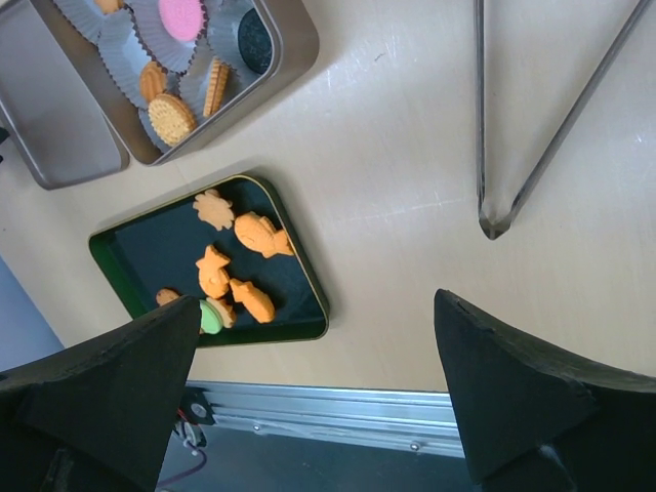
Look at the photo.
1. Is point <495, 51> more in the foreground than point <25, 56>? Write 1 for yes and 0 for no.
1
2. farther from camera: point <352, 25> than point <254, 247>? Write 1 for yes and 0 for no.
0
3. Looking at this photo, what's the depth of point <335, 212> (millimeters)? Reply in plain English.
Close to 355 millimetres.
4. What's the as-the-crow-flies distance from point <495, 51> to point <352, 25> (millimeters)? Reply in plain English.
Best guess: 97 millimetres.
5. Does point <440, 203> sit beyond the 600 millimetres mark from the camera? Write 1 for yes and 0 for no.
0
